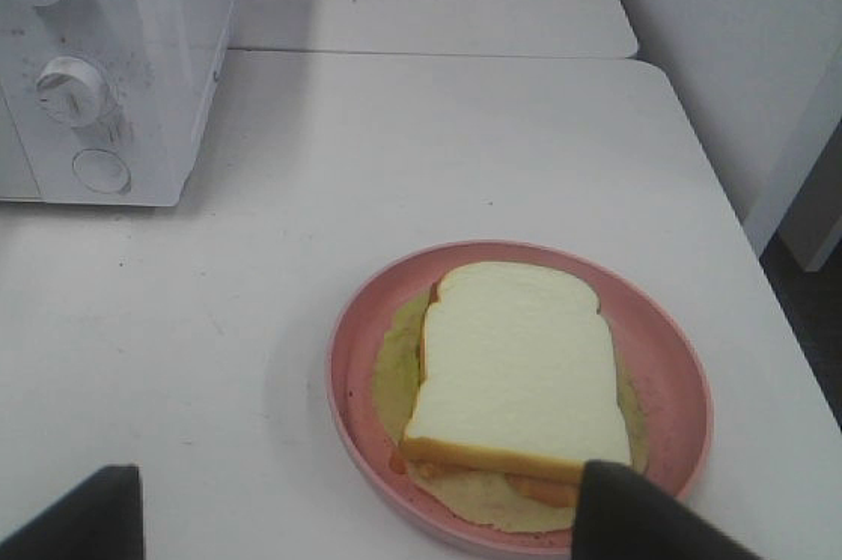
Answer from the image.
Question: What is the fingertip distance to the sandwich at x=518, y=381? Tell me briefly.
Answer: Looks like 268 millimeters.

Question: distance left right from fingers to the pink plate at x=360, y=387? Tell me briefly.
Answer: 6 millimeters right.

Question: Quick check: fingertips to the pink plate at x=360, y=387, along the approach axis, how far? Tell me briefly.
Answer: 274 millimeters from the fingertips.

